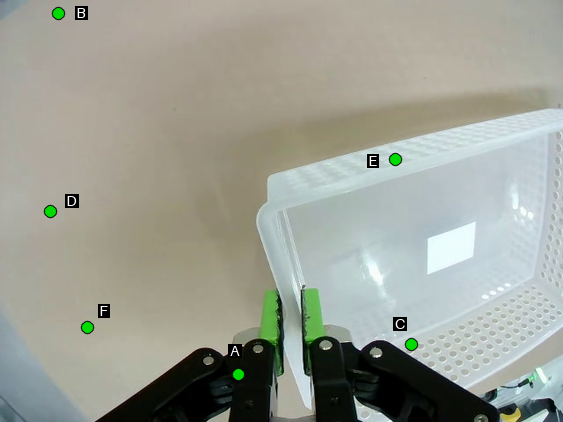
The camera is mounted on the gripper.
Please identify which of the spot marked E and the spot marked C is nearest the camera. the spot marked E
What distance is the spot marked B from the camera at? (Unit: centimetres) 17.1 cm
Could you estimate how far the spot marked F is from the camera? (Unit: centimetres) 29.1 cm
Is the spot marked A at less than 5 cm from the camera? no
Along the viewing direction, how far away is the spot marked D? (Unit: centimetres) 23.8 cm
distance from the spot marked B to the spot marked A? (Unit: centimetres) 28.0 cm
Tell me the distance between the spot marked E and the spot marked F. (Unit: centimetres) 34.1 cm
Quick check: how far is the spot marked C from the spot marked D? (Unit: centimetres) 35.4 cm
